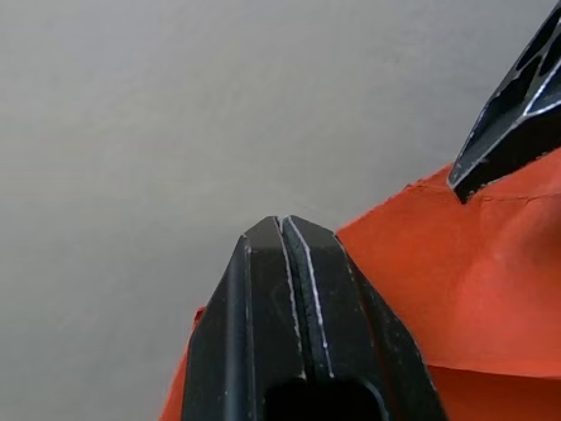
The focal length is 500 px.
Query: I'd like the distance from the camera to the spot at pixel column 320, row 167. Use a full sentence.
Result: The range from the camera to the spot at pixel column 320, row 167 is 11.4 centimetres.
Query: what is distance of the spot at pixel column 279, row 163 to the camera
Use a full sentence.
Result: The picture puts the spot at pixel column 279, row 163 at a depth of 11.5 centimetres.
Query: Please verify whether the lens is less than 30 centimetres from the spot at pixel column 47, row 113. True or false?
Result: True
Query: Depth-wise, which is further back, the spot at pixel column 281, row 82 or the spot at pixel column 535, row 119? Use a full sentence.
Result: Between the spot at pixel column 281, row 82 and the spot at pixel column 535, row 119, the greater distance from the camera belongs to the spot at pixel column 281, row 82.
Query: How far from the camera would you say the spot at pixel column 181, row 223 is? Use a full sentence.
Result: The camera depth at the spot at pixel column 181, row 223 is 10.8 centimetres.
